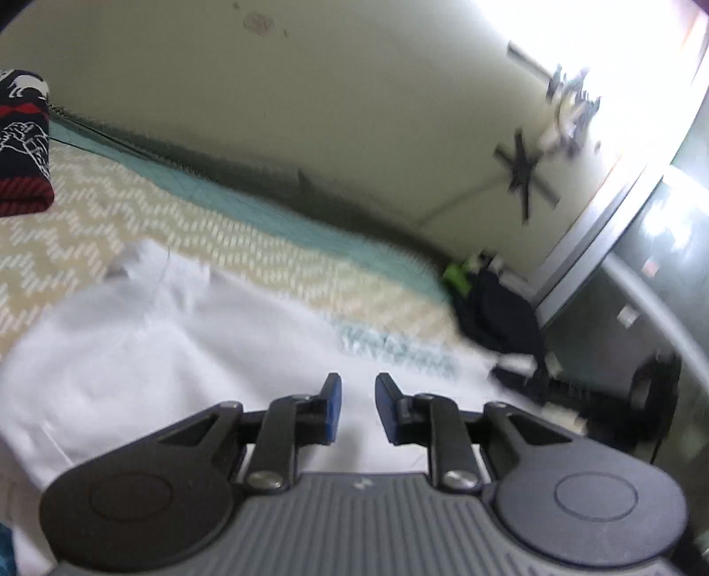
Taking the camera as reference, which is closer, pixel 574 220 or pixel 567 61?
pixel 567 61

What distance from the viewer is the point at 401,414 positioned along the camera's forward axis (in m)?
0.105

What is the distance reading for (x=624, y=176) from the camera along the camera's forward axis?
0.543 metres

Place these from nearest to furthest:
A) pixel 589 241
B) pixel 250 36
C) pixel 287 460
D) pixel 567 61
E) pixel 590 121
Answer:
pixel 287 460 < pixel 250 36 < pixel 567 61 < pixel 590 121 < pixel 589 241

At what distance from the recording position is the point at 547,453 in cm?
6.3

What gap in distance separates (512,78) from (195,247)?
526 mm

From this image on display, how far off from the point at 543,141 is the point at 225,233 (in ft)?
1.788

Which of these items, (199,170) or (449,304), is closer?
(199,170)

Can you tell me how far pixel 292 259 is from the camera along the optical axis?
0.333 meters

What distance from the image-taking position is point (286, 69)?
33.4 cm

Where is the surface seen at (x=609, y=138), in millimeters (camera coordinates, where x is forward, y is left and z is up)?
(505, -549, 375)

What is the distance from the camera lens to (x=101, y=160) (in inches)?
9.61

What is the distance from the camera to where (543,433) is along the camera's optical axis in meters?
0.075

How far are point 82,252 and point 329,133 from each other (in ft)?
1.154

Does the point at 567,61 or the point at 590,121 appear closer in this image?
the point at 567,61

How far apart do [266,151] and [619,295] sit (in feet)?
2.385

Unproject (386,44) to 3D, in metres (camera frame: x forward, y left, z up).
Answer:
(0.340, -0.033, 0.353)

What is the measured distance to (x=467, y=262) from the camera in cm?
58.2

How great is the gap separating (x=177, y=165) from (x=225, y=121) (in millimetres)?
86

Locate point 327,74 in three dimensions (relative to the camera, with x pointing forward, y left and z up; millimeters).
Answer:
(354, 45, 305)

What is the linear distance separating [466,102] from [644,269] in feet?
1.658

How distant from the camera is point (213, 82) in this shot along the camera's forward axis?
314 millimetres

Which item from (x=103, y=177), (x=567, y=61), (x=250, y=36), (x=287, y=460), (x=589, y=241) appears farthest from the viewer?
(x=589, y=241)
